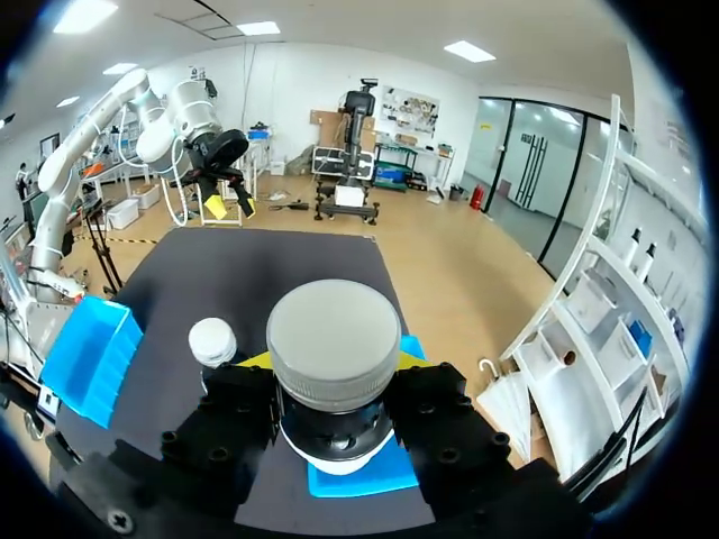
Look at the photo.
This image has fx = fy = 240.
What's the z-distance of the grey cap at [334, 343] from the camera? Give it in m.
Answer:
0.06 metres.
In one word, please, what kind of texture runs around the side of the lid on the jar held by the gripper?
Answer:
Ridged
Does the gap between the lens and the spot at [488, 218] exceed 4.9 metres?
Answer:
No.
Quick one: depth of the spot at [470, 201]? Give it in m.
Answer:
3.83 metres.
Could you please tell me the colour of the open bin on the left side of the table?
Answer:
Bright blue
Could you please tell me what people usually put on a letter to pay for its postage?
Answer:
A postage stamp
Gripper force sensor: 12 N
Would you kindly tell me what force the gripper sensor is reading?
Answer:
The gripper force sensor is reading 12 N.
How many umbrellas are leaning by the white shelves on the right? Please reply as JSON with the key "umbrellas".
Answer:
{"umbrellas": 1}
